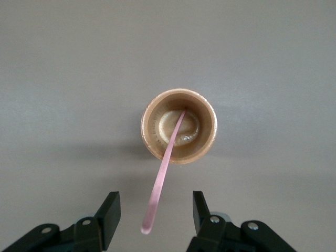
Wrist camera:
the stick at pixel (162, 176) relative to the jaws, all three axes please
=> 0.2 inches to the right / 0.5 inches up / 0.9 inches forward
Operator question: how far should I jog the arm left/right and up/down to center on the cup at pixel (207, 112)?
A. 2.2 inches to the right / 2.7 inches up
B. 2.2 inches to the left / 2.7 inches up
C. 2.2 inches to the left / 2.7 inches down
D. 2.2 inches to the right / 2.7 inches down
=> A
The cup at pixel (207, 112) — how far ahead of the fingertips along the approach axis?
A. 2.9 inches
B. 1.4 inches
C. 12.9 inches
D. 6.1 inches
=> A
